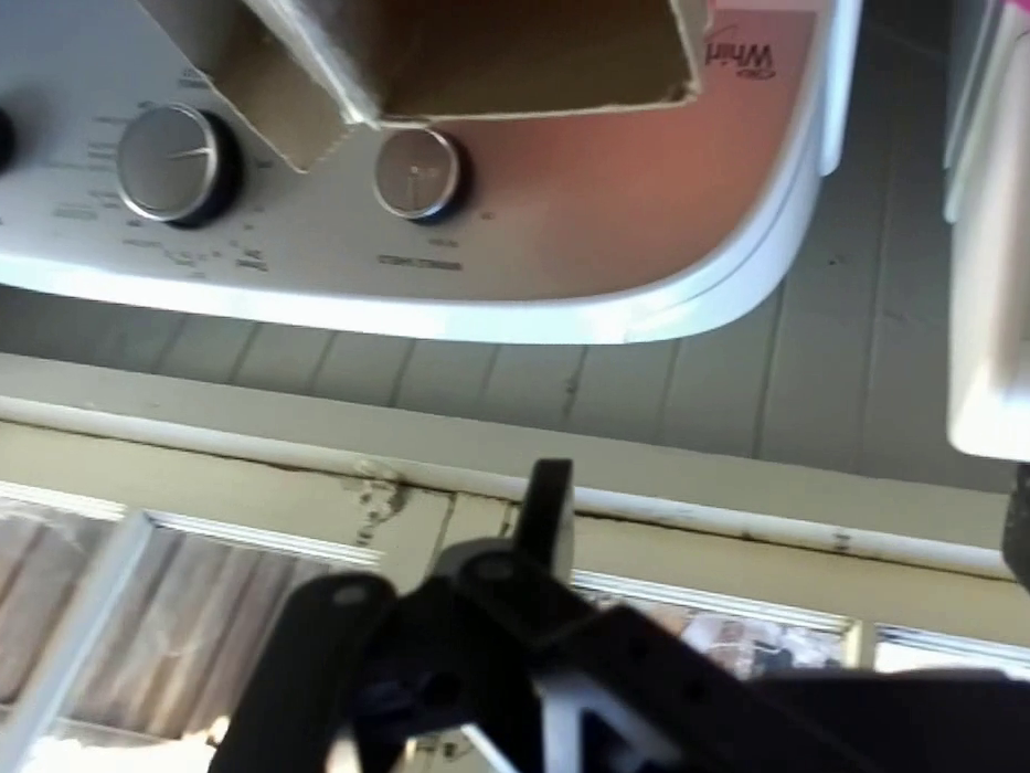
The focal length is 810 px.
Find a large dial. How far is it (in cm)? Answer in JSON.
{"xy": [179, 156], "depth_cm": 45.8}
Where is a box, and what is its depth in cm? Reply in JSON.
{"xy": [321, 67], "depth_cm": 25.1}
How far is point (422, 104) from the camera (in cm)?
26.4
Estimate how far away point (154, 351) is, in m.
0.781
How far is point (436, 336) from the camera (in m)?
0.489
